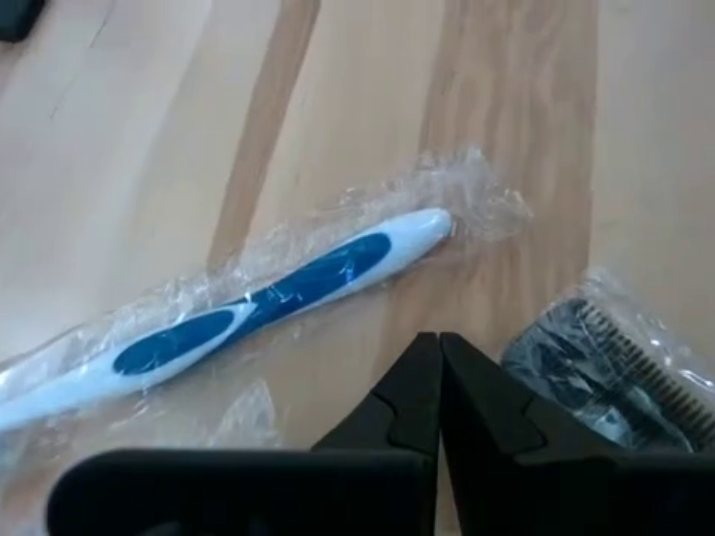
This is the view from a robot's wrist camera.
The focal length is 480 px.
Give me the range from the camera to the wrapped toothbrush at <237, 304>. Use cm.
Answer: 11.6 centimetres
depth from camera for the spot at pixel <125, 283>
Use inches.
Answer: 5.4 inches
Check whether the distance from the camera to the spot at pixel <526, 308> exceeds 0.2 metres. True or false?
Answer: false
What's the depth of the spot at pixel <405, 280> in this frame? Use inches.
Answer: 4.5 inches
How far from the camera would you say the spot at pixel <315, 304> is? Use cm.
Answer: 11.5 centimetres
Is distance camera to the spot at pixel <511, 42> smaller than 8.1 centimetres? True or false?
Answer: false
